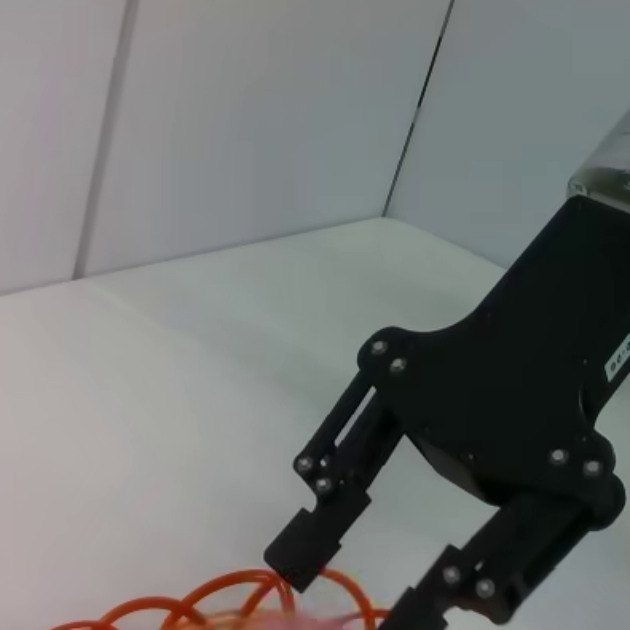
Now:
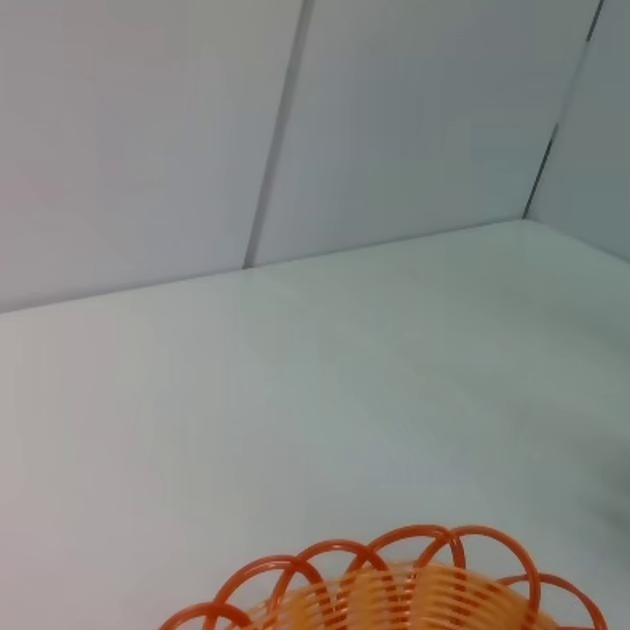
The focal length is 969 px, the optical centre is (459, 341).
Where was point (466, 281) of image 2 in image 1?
[317, 287]
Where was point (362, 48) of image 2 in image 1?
[195, 46]
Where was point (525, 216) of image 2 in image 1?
[384, 213]
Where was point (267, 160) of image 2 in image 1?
[91, 165]
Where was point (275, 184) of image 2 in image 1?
[102, 190]
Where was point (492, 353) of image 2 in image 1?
[341, 363]
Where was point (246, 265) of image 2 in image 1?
[75, 276]
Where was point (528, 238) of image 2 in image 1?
[385, 239]
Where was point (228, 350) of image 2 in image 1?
[48, 372]
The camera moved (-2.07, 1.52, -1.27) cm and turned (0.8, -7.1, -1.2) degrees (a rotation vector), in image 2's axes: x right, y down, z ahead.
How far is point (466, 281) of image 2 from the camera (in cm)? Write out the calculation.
Match in image 1: (317, 287)
Lens distortion: small
Corrected for the turn = (317, 287) rotated by (-0.8, 7.1, 1.2) degrees = (439, 299)
Disparity in x = 439 - 466 = -27 px
Pixels from centre = 439 - 459 = -20 px
Depth = (focal length * move right - pixels from centre * move ahead) / disparity = (969 * (-2.07) - (-20) * (-1.27)) / (-27) = (-2005.83 - 25.4) / (-27) = -2031.23 / (-27) = 75.2 cm
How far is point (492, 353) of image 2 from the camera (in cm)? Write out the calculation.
Match in image 1: (341, 363)
Lens distortion: small
Corrected for the turn = (341, 363) rotated by (-0.8, 7.1, 1.2) degrees = (461, 375)
Disparity in x = 461 - 492 = -31 px
Pixels from centre = 461 - 459 = 2 px
Depth = (focal length * move right - pixels from centre * move ahead) / disparity = (969 * (-2.07) - 2 * (-1.27)) / (-31) = (-2005.83 - (-2.54)) / (-31) = -2003.29 / (-31) = 64.6 cm
